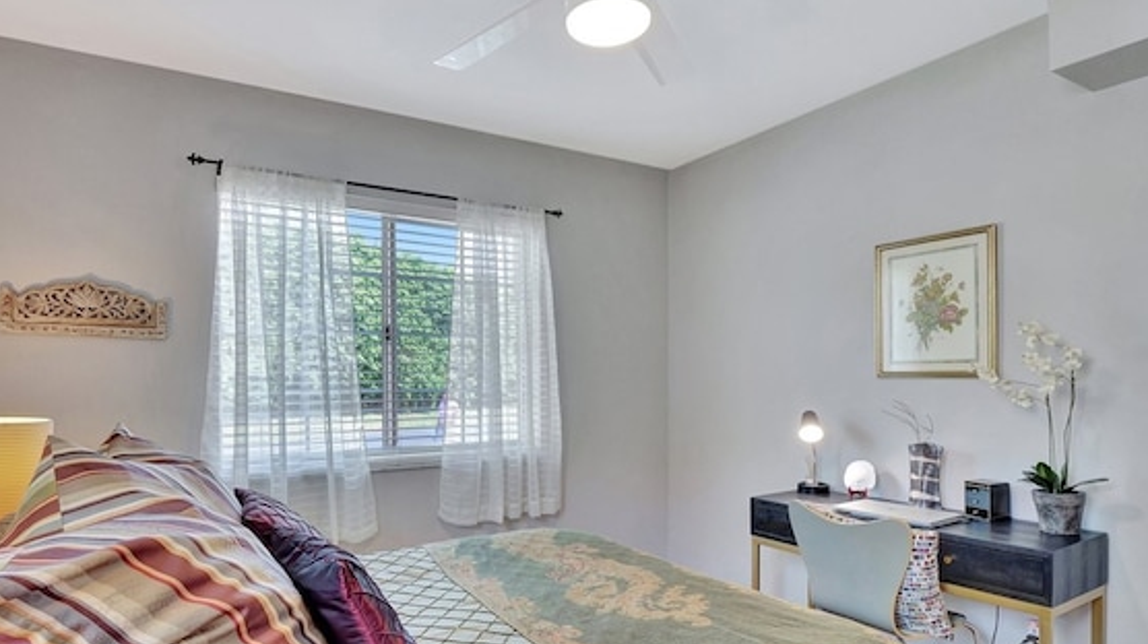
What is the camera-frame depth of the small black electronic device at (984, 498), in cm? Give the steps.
Edge pixels: (963, 500), (1010, 500)
True size across the line of sight: about 17.9 cm
Size in the image = 1010 - 963 = 47 px
Focal length: about 660 px
Depth = focal length * true size / size in the image = 660 * 17.9 / 47 = 251.4 cm
